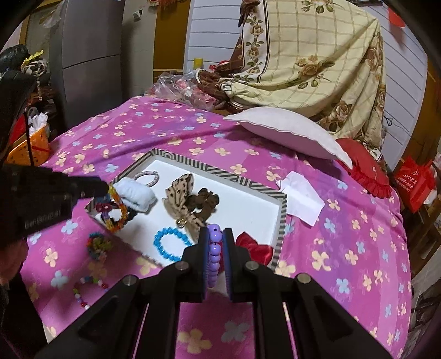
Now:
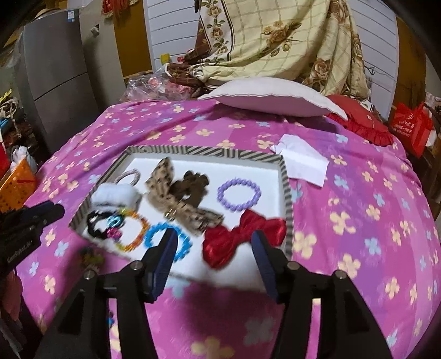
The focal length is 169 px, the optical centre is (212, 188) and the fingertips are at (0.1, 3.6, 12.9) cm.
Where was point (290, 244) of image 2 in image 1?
[274, 269]
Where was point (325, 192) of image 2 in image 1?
[313, 231]
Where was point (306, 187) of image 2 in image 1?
[298, 224]
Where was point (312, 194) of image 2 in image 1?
[302, 231]
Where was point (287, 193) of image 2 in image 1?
[282, 229]
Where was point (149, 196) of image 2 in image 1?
[166, 202]
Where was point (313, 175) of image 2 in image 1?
[307, 215]
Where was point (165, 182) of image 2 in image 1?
[184, 194]
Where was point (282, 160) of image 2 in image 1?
[285, 199]
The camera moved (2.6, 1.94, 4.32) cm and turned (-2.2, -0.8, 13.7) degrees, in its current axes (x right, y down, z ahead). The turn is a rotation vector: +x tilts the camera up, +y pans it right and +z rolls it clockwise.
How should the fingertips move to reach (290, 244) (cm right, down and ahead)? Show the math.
In image 1: (274, 269)
Lens distortion: too large to triangulate
Depth ≈ 16.9 cm
Right of the camera ≈ 8.8 cm
Down from the camera ≈ 6.3 cm
From the fingertips = (right, down, depth) - fingertips = (8.8, 6.3, 16.9) - (0.1, 3.6, 12.9) = (8.7, 2.7, 4.0) cm
Between the fingers? no
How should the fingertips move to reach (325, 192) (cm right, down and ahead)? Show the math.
In image 1: (313, 231)
Lens distortion: too large to triangulate
Depth ≈ 25.1 cm
Right of the camera ≈ 19.8 cm
Down from the camera ≈ 0.6 cm
From the fingertips = (right, down, depth) - fingertips = (19.8, 0.6, 25.1) - (0.1, 3.6, 12.9) = (19.7, -3.0, 12.2) cm
Between the fingers? no
